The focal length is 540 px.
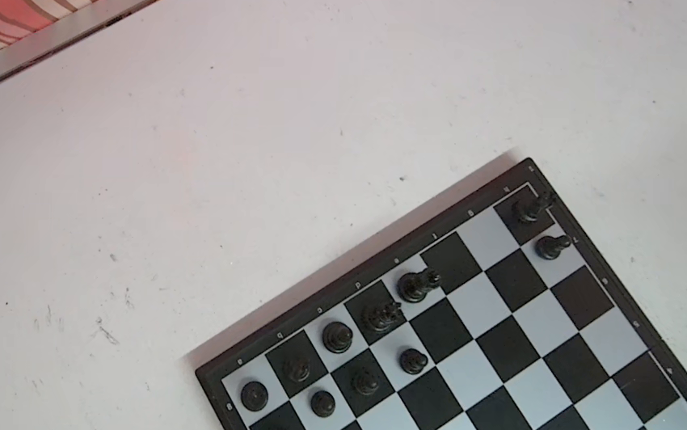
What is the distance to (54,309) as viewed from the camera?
34.8 cm

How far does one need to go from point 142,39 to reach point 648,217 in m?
0.402

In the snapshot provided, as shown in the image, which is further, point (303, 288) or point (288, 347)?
point (303, 288)

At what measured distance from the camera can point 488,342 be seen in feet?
1.297

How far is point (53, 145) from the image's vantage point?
1.243ft

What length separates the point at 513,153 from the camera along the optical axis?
1.501ft

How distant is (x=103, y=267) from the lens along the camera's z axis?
364 millimetres

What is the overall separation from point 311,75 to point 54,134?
20.6 centimetres

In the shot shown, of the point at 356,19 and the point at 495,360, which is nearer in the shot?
the point at 495,360

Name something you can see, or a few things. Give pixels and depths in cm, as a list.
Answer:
- board [523, 369]: 39.6 cm

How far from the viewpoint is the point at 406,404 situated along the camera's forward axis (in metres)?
0.372

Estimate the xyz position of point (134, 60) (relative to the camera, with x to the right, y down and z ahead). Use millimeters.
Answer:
(-168, -116, 411)

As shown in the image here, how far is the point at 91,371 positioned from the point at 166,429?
0.064 metres

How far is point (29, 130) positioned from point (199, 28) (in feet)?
0.509

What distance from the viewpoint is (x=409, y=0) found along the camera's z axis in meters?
0.476

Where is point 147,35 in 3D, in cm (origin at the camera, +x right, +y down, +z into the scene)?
(-15.9, -13.6, 41.9)

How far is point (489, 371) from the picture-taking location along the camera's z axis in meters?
0.390
